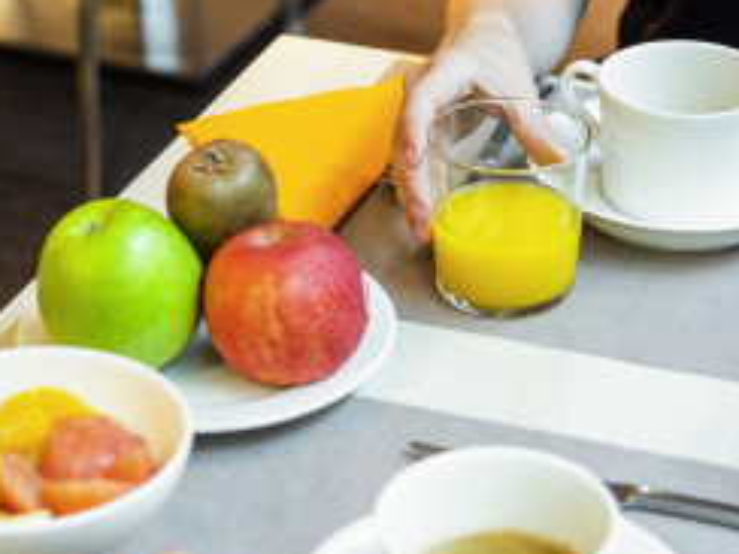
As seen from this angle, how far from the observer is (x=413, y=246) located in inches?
50.8

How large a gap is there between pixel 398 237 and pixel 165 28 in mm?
2107

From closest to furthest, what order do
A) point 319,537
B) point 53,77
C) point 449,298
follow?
point 319,537 → point 449,298 → point 53,77

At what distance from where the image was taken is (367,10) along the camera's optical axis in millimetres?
3411

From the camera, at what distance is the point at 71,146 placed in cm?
303

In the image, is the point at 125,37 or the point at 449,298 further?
the point at 125,37

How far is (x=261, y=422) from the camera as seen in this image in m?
1.07

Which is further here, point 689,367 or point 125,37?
point 125,37

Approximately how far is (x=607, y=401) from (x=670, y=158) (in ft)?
0.66

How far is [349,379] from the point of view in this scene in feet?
3.63

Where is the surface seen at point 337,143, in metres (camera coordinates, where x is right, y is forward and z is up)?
(-0.02, 1.33, 0.09)

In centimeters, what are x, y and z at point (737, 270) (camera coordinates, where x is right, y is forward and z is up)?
(25, 124, 0)

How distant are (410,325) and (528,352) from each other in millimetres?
83

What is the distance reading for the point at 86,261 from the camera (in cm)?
108

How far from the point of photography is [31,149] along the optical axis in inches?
119

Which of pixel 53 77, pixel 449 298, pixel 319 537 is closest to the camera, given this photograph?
pixel 319 537

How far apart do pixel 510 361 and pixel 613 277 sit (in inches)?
5.0

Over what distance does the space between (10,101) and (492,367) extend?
7.08ft

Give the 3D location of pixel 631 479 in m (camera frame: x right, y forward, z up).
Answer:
(0.15, 1.04, -0.11)

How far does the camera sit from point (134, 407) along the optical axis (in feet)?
3.34

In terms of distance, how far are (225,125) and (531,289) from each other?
286 millimetres

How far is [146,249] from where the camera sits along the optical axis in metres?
1.09

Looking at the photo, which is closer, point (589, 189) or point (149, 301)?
point (149, 301)
